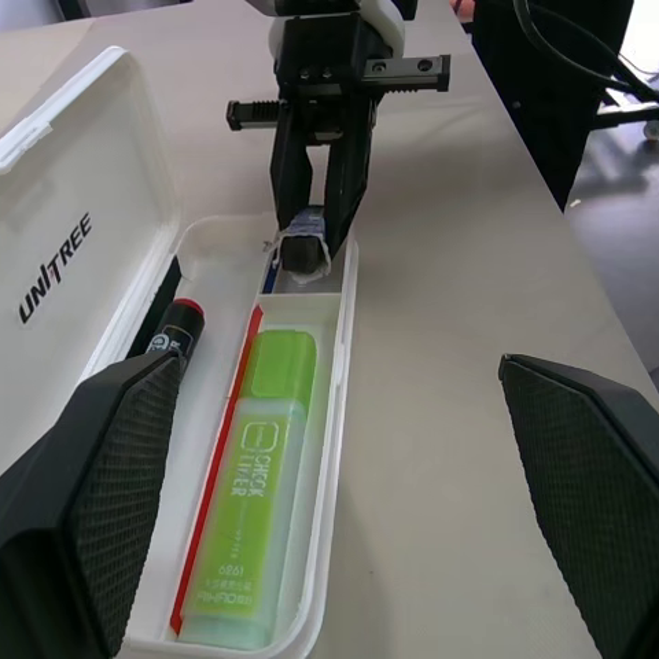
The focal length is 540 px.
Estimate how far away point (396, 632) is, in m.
0.135
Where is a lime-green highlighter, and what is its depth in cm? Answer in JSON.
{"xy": [231, 603], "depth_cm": 13.6}
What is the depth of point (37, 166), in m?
0.157
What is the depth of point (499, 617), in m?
0.132
